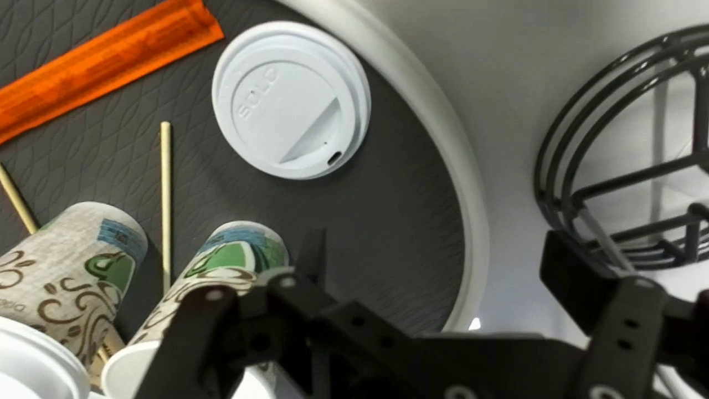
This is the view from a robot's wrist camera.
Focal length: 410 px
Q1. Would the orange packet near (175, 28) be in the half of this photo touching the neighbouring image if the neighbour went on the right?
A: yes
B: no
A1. B

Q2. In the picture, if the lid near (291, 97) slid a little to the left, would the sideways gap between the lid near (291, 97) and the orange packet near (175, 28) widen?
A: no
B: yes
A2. A

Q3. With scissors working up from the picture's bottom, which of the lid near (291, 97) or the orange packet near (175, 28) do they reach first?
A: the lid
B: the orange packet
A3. A

